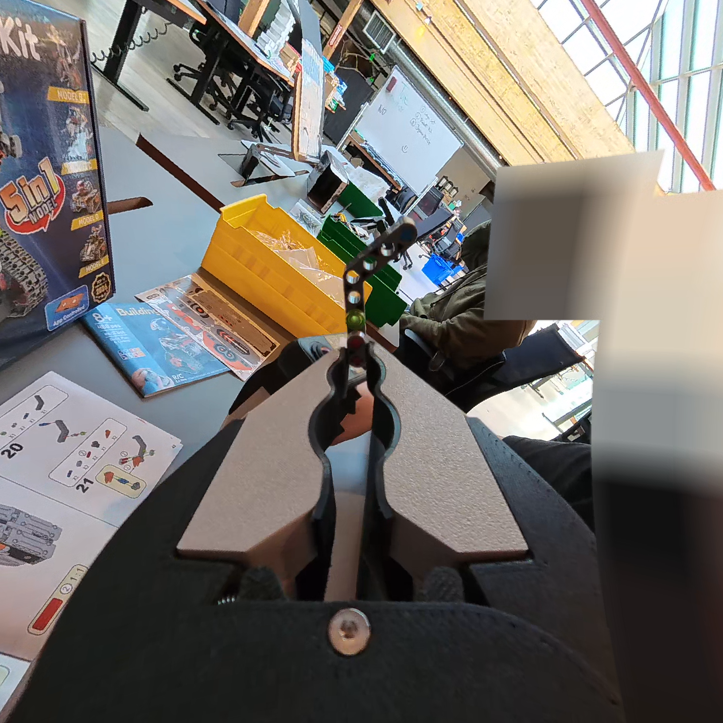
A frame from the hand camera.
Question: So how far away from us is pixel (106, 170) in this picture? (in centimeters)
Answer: I'd estimate 58.7cm.

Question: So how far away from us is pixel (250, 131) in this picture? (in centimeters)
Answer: I'd estimate 444.3cm.

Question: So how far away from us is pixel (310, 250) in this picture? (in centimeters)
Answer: I'd estimate 70.8cm.

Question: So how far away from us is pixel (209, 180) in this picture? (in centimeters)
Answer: I'd estimate 85.8cm.

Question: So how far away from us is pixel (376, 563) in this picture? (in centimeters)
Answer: I'd estimate 38.5cm.

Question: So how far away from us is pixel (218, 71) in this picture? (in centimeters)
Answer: I'd estimate 427.1cm.

